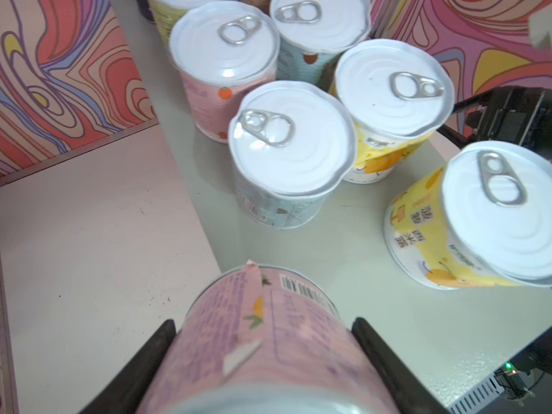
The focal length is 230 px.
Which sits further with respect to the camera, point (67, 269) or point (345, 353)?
point (67, 269)

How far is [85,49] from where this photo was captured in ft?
1.410

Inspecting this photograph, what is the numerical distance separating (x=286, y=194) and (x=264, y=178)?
15 mm

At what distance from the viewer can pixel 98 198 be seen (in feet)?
1.738

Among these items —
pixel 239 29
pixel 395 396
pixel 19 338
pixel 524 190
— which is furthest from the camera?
pixel 19 338

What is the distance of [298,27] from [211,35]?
6.3 cm

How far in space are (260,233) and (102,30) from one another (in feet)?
1.735

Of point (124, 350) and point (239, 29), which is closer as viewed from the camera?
point (239, 29)

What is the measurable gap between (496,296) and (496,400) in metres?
0.480

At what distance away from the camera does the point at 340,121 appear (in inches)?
5.71

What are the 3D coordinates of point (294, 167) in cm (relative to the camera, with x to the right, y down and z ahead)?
(1.0, -2.1, 13.3)

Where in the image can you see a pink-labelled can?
(270, 343)

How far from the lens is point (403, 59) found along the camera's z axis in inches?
6.41

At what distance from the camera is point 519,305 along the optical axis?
178mm

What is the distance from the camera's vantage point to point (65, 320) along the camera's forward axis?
0.448 metres

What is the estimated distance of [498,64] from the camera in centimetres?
56.2

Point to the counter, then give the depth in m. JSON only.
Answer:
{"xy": [350, 250], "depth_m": 0.181}

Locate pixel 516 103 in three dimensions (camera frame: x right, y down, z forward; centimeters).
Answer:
(24.0, -9.7, 24.7)

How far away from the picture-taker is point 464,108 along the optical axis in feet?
0.927

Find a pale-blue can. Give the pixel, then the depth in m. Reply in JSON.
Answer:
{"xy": [286, 157], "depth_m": 0.134}
